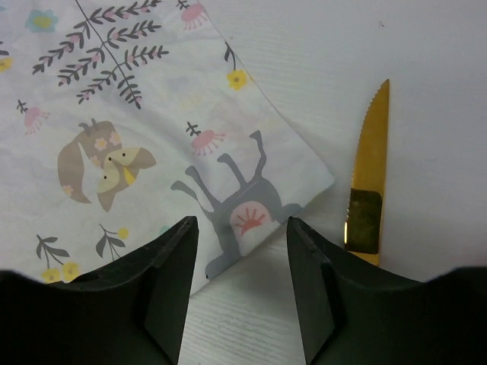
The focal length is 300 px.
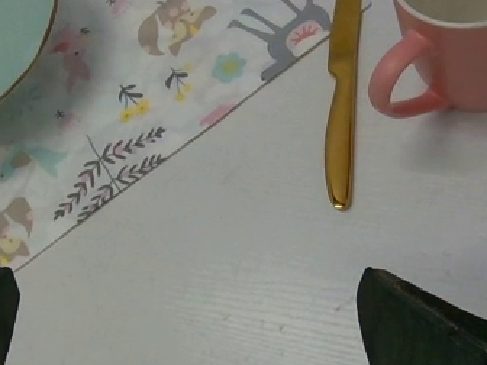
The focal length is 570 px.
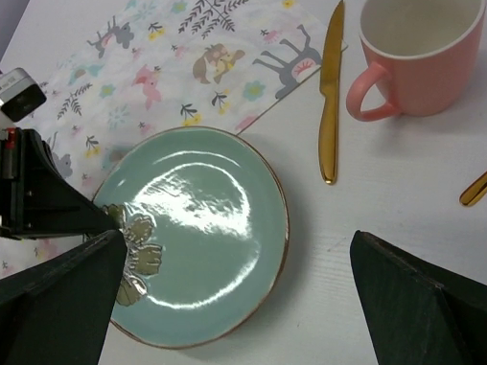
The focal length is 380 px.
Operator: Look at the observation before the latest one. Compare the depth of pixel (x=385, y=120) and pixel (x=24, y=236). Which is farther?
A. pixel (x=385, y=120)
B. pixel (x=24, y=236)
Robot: B.
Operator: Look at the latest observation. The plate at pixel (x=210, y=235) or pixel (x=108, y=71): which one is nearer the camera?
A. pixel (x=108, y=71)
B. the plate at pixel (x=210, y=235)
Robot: B.
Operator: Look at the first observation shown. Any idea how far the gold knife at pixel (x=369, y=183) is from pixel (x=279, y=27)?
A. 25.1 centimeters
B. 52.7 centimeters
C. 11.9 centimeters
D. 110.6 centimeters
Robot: C.
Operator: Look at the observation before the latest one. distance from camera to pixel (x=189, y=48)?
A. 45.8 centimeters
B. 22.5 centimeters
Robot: A.
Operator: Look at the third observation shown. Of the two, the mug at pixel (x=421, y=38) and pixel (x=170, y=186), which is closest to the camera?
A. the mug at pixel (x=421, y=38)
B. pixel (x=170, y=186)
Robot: A.
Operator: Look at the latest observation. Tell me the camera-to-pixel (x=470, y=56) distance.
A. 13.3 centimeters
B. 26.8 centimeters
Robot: B.
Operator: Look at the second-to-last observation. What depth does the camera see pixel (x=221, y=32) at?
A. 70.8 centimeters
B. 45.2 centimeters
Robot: B.
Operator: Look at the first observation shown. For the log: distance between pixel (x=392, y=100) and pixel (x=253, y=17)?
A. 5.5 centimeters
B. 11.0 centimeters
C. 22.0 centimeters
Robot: B.
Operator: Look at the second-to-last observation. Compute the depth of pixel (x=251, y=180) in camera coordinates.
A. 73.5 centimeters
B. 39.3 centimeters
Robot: B.
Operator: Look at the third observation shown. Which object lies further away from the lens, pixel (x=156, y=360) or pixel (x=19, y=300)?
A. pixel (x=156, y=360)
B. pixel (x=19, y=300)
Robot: A.
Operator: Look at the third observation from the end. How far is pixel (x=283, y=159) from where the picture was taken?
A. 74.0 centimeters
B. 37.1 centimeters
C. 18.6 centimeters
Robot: C.
